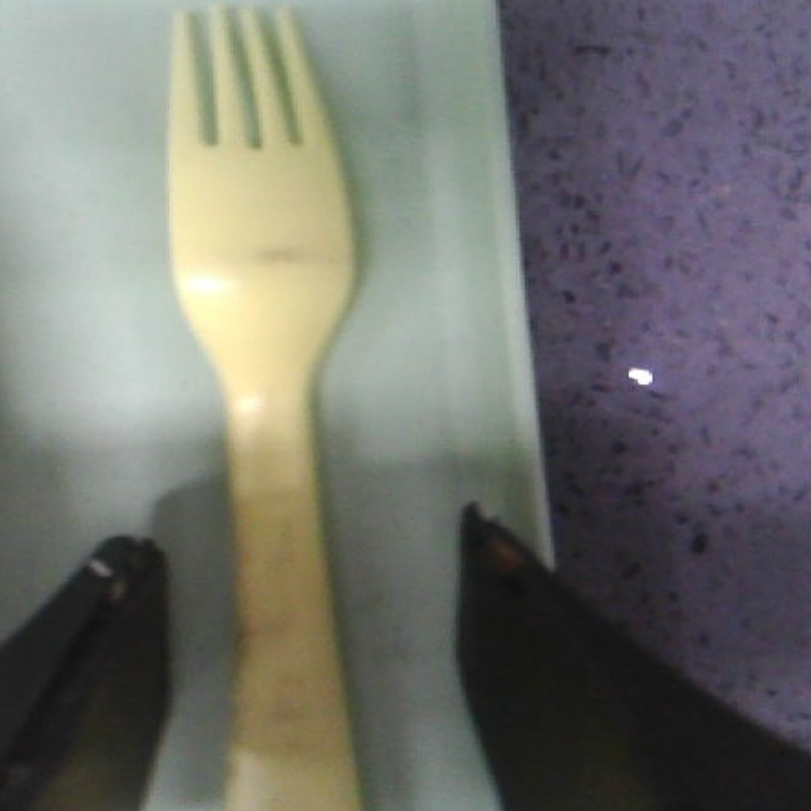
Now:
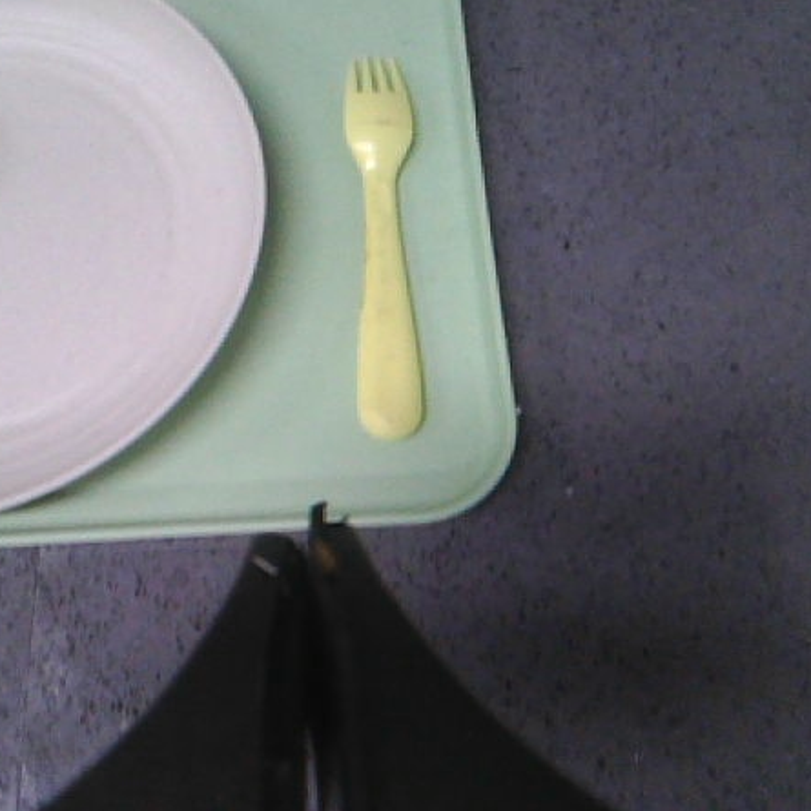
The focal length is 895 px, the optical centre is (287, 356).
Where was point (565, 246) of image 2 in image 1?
[702, 547]
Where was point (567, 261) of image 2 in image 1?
[705, 586]
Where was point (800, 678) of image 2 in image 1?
out of view
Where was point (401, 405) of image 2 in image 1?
out of view
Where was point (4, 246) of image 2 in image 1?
out of view
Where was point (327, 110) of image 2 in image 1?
[123, 175]
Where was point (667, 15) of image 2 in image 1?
out of view
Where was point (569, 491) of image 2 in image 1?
out of view
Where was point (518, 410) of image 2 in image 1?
out of view
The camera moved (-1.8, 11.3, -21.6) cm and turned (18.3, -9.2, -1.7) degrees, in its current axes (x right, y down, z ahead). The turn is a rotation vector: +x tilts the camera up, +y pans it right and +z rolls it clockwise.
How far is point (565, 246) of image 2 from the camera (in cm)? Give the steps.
In image 1: (702, 547)
Lens distortion: small
Without the rotation = (702, 547) rotated by (-18.3, 9.2, 1.7) degrees = (960, 940)
Disparity in y = 940 - 246 = 694 px
Pixels from centre = 940 - 356 = 584 px
Depth = (focal length · move down - pixels from centre · move ahead) / disparity = (895 · 11.3 - 584 · (-21.6)) / 694 = (10113.5 - (-12614.4)) / 694 = 22727.9 / 694 = 32.7 cm
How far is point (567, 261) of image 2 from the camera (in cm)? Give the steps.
In image 1: (705, 586)
Lens distortion: small
Without the rotation = (705, 586) rotated by (-18.3, 9.2, 1.7) degrees = (973, 998)
Disparity in y = 998 - 261 = 737 px
Pixels from centre = 998 - 356 = 642 px
Depth = (focal length · move down - pixels from centre · move ahead) / disparity = (895 · 11.3 - 642 · (-21.6)) / 737 = (10113.5 - (-13867.2)) / 737 = 23980.7 / 737 = 32.5 cm
